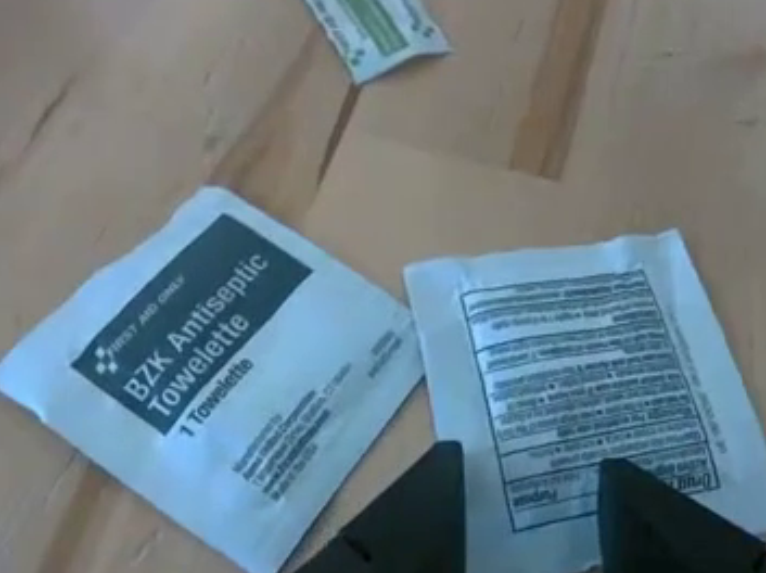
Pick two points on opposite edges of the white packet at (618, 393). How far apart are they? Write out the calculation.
Actual size ≈ 5.2 cm
Opposite edges: (436, 431), (735, 369)
Apparent size = √((735 - 436)² + (431 - 369)²) = 305 px
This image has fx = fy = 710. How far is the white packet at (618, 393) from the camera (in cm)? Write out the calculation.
Depth = focal length × actual size / apparent size = 710 × 5.2 / 305 = 12.1 cm
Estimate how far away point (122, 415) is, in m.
0.111
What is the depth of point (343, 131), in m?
0.137
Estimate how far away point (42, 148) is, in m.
0.131
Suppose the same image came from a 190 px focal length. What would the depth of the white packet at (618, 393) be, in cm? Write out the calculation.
Depth = focal length × actual size / apparent size = 190 × 5.2 / 305 = 3.2 cm
